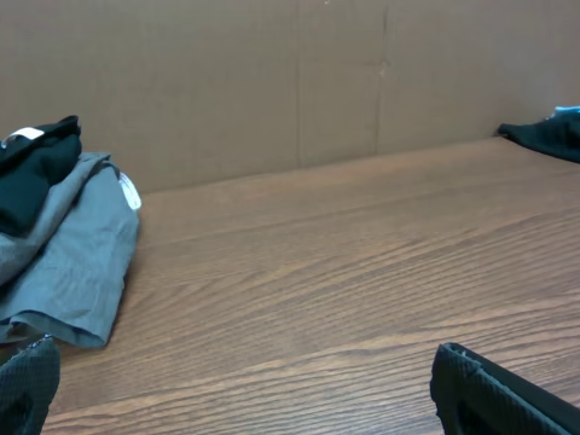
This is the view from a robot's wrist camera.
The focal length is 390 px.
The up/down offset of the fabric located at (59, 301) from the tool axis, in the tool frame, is 12.2 cm down.
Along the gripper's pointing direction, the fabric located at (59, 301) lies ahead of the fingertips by 17.7 cm.
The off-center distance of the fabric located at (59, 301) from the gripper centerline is 14.8 cm to the left.
